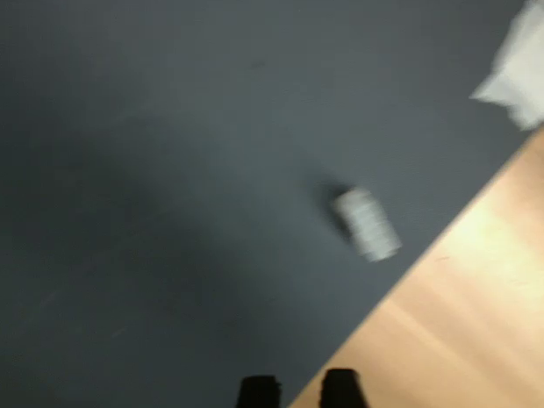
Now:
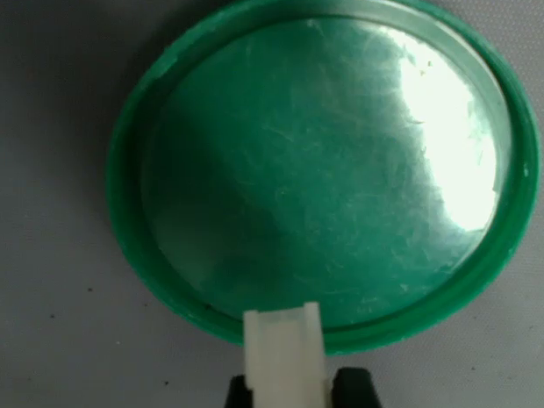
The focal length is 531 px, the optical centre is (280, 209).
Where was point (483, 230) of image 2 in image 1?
out of view
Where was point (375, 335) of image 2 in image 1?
out of view
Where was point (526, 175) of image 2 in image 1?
out of view
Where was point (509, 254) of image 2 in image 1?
out of view
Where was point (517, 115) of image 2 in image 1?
out of view
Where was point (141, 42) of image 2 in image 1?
out of view
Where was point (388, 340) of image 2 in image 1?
out of view
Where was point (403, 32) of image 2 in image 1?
out of view
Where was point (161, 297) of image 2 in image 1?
out of view
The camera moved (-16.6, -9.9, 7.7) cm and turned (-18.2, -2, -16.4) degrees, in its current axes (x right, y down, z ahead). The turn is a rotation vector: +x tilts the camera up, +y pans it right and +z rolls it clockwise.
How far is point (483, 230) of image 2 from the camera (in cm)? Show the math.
In image 1: out of view, so can't triangulate
Depth by eye ≈ 11.9 cm
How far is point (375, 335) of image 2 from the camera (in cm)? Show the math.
In image 1: out of view, so can't triangulate
Depth by eye ≈ 13.4 cm
